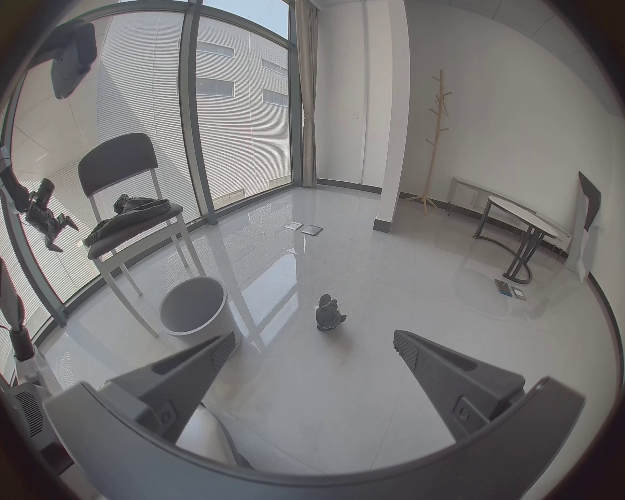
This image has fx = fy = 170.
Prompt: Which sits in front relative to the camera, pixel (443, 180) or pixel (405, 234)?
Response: Pretty sure it's pixel (405, 234).

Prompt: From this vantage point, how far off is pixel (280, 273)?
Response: Close to 87.3 cm.

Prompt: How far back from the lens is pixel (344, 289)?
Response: 78.1 cm.

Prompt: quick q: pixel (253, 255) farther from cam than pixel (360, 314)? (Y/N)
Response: Y

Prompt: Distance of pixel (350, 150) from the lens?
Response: 209.0 cm.

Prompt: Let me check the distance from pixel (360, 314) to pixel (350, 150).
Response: Approximately 221.7 cm.

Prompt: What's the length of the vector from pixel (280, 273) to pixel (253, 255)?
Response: Just about 25.9 cm.

